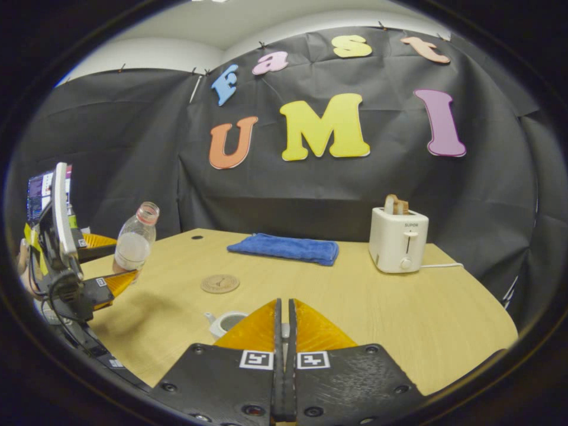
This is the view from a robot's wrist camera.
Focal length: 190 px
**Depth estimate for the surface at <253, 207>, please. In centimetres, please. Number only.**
82.6

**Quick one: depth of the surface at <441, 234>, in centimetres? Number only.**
49.7

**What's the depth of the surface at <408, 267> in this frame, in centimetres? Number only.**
36.5

